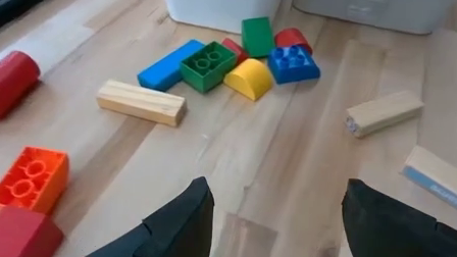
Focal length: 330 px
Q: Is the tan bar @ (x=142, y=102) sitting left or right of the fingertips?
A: left
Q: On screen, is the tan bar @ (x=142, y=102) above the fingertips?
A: yes
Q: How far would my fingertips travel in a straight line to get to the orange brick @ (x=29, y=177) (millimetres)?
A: 201 millimetres
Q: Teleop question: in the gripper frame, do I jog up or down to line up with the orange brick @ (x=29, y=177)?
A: down
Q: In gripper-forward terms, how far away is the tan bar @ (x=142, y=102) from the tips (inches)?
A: 7.2 inches
